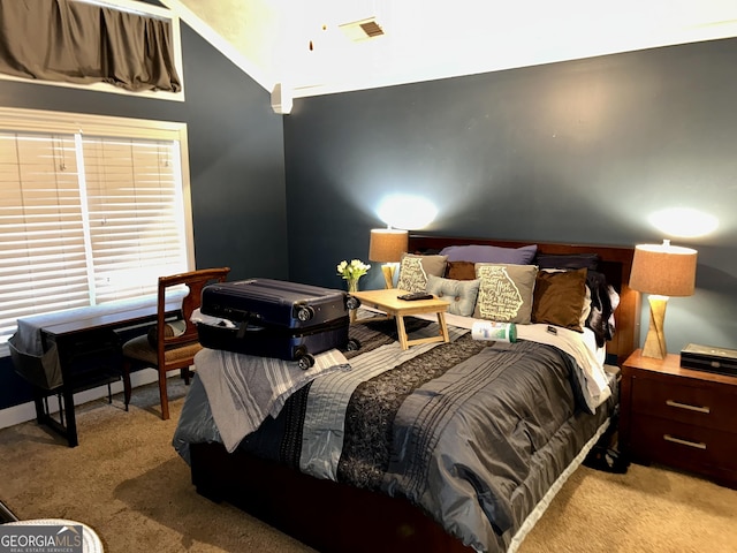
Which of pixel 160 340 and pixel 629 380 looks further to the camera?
pixel 160 340

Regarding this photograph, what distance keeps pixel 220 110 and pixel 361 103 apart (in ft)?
3.83

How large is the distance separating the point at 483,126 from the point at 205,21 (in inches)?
90.9

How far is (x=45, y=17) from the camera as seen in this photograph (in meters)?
3.27

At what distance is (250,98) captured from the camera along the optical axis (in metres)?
4.59

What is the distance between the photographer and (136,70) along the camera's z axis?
374cm

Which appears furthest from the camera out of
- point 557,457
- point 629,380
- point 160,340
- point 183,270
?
point 183,270

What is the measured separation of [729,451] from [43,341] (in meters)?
3.70

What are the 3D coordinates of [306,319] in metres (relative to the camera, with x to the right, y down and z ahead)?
(-0.26, 0.18, 2.25)

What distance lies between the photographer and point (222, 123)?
441 centimetres

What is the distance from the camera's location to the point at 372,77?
4.20 m

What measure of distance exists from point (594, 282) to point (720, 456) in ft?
3.44

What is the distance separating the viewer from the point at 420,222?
13.6 feet

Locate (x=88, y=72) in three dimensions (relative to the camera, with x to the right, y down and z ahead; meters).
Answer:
(-1.87, -1.36, 3.52)

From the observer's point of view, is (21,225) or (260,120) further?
(260,120)

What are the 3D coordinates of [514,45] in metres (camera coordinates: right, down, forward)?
(0.95, -1.51, 3.45)

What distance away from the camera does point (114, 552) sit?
2205 mm

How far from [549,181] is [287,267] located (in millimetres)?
2660

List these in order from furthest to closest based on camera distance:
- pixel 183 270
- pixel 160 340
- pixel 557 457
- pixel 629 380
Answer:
pixel 183 270 → pixel 160 340 → pixel 629 380 → pixel 557 457

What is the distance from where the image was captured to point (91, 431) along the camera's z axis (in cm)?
329

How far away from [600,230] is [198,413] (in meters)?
2.56

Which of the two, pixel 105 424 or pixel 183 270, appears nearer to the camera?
pixel 105 424

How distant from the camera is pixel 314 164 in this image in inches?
187
